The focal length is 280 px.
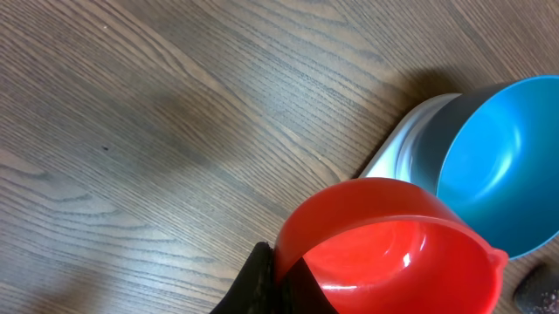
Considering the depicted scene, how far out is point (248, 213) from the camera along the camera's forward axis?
1.007 feet

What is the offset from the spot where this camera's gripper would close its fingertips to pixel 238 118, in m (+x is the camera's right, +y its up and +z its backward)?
(-0.040, 0.072, -0.183)

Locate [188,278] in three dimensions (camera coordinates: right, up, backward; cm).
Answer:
(-10.2, -13.4, -31.3)

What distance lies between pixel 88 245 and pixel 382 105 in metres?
0.33

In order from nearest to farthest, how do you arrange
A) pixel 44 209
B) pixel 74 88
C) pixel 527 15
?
pixel 74 88 → pixel 44 209 → pixel 527 15

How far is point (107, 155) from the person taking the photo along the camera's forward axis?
26.2 cm

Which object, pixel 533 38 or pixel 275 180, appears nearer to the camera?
pixel 275 180

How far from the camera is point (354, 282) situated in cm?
10.3

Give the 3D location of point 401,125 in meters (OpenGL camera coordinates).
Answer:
(0.128, 0.034, -0.300)

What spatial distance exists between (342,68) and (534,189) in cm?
23.3

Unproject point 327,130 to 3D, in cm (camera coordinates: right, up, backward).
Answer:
(4.9, 2.9, -30.1)

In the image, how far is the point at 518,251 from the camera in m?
0.27

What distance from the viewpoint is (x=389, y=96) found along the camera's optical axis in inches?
12.05

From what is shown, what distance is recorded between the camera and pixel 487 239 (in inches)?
11.37

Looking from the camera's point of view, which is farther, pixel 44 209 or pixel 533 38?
pixel 533 38

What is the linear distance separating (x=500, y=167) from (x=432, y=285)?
0.29 metres

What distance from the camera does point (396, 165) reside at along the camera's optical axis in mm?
300

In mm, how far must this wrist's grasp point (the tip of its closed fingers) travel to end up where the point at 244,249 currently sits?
236

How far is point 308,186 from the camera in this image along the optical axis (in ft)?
1.03

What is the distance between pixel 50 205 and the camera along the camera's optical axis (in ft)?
0.86

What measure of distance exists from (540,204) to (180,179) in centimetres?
36.1

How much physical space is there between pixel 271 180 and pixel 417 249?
214 mm

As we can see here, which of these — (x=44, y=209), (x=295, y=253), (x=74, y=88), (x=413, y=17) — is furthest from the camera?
(x=413, y=17)

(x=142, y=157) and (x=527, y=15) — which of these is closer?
(x=142, y=157)

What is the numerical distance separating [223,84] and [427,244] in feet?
0.73

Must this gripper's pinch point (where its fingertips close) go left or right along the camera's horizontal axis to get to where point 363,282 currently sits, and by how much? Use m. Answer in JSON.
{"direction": "right", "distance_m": 0.031}

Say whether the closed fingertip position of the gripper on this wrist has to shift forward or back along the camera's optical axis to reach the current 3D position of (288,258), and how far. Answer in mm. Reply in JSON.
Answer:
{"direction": "back", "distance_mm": 18}
